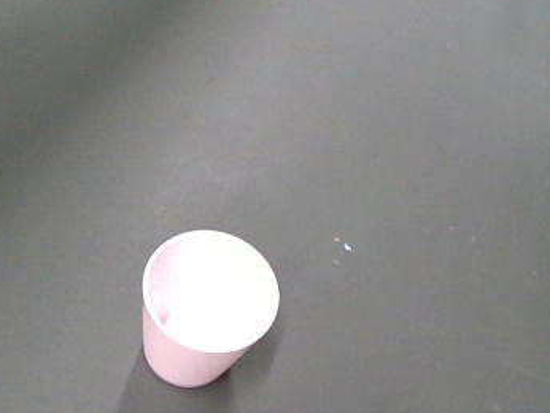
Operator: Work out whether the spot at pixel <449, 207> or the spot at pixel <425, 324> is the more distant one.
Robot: spot at pixel <449, 207>
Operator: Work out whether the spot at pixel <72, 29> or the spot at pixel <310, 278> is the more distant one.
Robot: spot at pixel <72, 29>
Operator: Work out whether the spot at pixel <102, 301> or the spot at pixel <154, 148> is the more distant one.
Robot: spot at pixel <154, 148>
